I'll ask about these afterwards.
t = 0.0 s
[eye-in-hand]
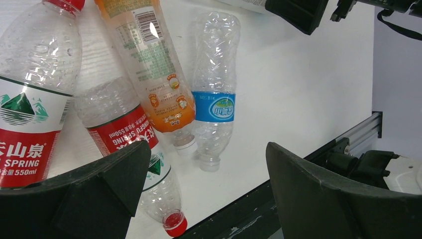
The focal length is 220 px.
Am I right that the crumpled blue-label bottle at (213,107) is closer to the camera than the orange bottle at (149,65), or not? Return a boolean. false
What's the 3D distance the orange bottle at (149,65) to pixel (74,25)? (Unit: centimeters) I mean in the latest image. 7.8
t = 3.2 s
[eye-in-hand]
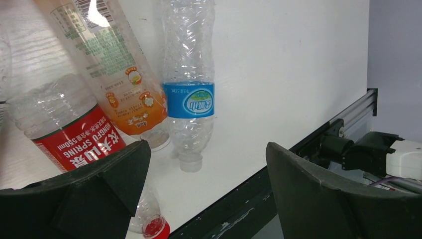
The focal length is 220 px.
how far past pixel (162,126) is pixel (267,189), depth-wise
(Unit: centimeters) 21.8
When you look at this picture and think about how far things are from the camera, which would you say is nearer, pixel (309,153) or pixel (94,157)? pixel (94,157)
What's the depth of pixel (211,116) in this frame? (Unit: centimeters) 27.4
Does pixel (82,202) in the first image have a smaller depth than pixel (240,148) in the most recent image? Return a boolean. true
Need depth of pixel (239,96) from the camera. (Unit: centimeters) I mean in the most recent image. 36.7
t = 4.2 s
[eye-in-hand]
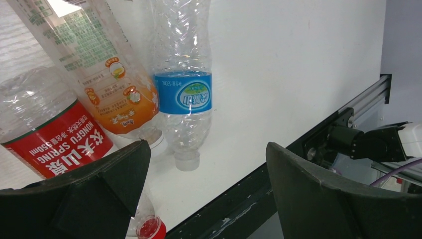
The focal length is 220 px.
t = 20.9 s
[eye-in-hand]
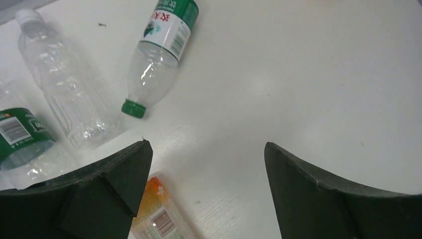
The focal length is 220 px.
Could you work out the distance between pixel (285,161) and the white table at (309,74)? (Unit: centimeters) 33.2
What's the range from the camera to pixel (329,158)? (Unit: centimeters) 37.2
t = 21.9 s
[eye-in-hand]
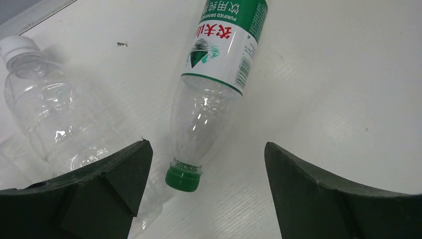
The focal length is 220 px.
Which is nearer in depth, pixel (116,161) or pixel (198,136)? pixel (116,161)
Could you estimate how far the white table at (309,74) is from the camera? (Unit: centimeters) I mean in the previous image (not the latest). 38.9
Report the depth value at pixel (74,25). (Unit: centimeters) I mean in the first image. 20.6
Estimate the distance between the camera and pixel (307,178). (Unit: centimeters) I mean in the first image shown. 8.4
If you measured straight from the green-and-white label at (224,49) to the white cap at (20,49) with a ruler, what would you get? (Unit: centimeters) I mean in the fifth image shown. 18.6
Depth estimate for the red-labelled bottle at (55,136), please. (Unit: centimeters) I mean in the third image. 16.8
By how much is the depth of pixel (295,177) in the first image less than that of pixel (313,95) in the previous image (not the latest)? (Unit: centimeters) 29.0
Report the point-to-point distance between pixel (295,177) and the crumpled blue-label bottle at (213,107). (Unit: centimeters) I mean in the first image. 20.3
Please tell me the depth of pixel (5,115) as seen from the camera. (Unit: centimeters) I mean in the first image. 17.5
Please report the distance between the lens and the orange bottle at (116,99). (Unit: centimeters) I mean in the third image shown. 18.2
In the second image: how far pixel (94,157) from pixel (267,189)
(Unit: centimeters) 36.5
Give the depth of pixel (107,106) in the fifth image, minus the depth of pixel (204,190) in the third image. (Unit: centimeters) -11.5
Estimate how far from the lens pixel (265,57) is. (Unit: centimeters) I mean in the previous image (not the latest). 38.2
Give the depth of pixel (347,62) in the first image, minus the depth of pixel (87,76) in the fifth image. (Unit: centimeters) 31.3
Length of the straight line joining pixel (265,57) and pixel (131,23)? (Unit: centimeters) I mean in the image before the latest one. 23.4
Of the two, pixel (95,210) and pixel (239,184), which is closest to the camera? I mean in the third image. pixel (95,210)
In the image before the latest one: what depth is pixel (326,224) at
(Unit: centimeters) 6.6
